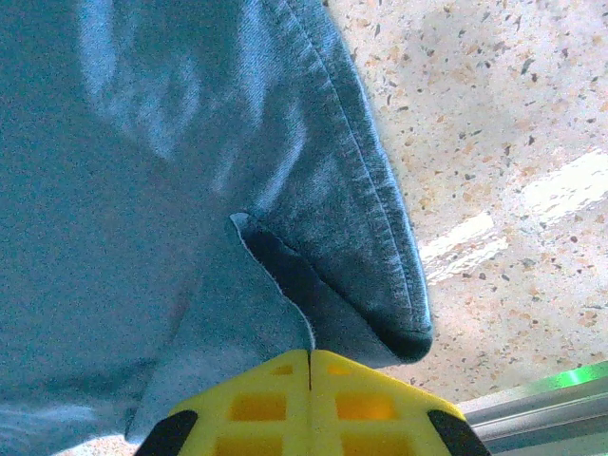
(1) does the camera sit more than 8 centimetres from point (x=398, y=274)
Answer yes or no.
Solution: yes
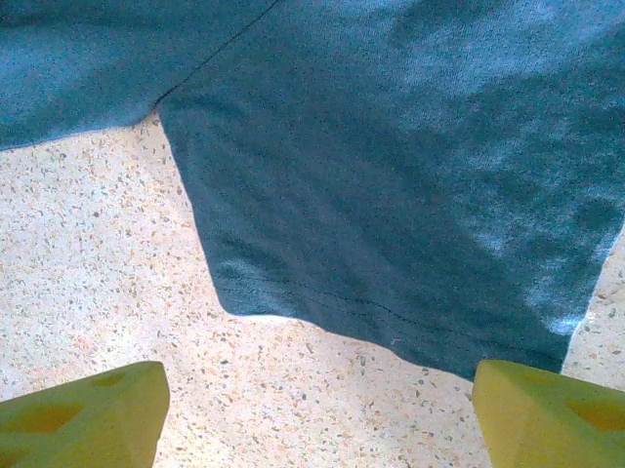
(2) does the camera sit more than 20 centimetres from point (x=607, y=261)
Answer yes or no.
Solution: no
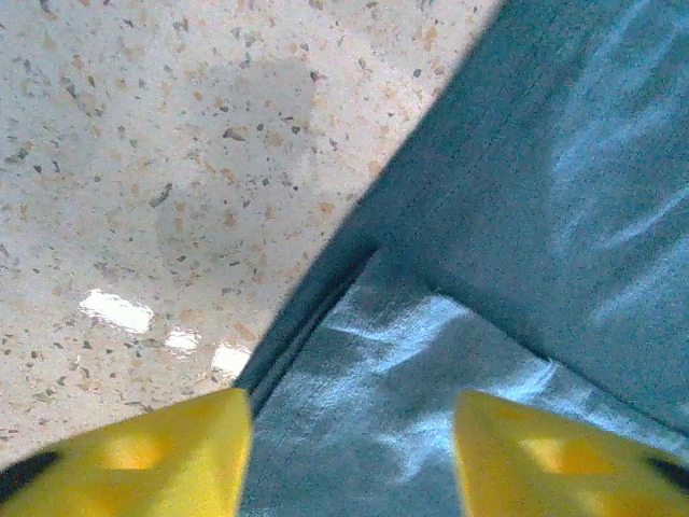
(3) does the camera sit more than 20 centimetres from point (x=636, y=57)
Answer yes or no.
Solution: no
